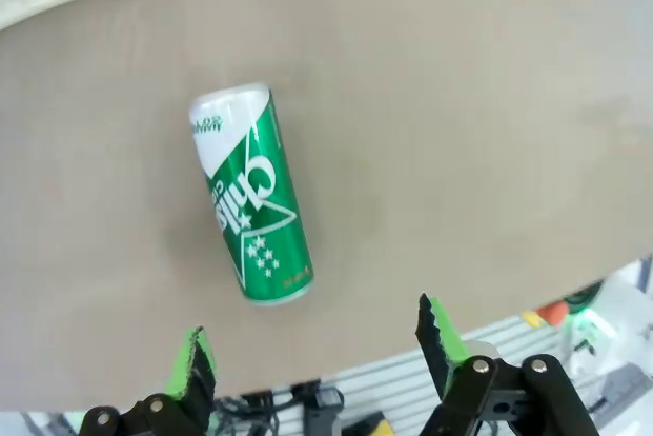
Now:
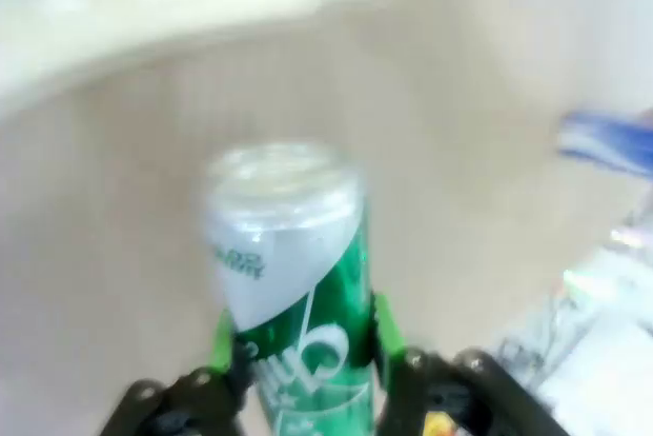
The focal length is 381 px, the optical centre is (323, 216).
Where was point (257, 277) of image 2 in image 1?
moved
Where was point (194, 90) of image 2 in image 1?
[67, 21]
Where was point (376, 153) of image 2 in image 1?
[217, 80]
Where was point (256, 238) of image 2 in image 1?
moved
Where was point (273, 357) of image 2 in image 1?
moved
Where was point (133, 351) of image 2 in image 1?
[9, 226]
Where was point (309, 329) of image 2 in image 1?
moved
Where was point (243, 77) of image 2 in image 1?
[101, 10]
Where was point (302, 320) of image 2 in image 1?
moved
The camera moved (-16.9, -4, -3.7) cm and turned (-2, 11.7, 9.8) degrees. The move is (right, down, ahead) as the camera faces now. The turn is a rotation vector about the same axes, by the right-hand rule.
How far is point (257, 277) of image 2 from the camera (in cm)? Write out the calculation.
In image 1: it moved, so can't triangulate
Depth by eye ≈ 10.7 cm
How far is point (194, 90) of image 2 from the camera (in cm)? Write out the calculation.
In image 1: (67, 21)
Lens distortion: too large to triangulate
Depth by eye ≈ 19.0 cm
